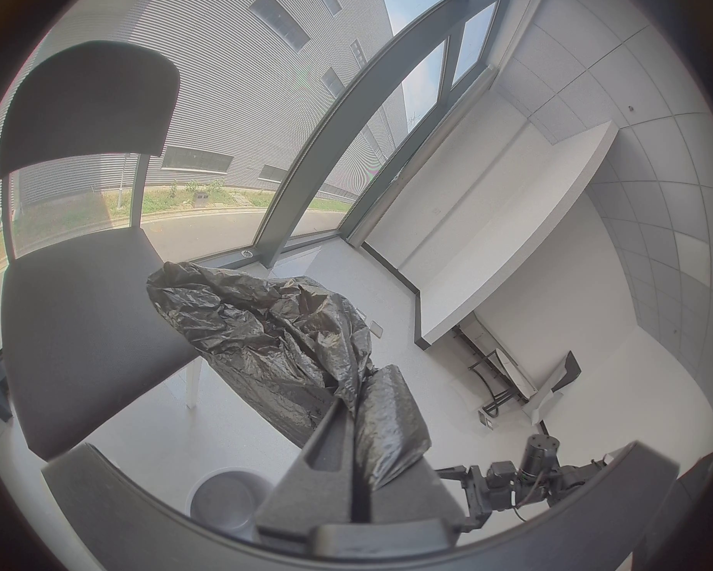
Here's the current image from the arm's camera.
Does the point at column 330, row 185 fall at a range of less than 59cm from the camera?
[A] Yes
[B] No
B
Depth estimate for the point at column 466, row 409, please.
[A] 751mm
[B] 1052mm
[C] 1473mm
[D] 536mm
C
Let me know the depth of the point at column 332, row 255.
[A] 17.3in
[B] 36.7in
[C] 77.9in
C
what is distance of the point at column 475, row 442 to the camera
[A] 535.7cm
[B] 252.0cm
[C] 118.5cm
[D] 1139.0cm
C
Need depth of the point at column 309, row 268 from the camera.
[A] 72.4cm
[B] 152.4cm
B
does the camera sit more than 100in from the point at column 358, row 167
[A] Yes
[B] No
B
